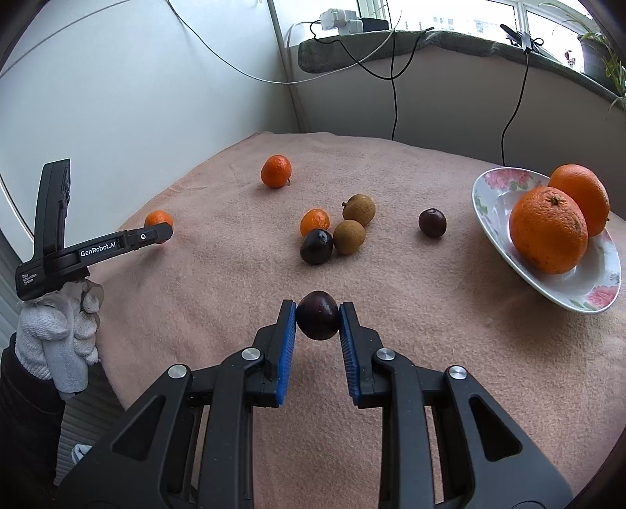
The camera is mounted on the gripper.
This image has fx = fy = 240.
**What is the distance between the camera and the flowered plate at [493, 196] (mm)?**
It's roughly 177 mm from the lens.

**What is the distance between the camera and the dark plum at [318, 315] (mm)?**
It's roughly 106 mm from the lens.

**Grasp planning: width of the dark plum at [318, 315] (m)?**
I'd put it at 0.023 m.

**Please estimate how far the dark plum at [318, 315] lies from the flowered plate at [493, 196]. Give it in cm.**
Roughly 19.7 cm in a straight line.

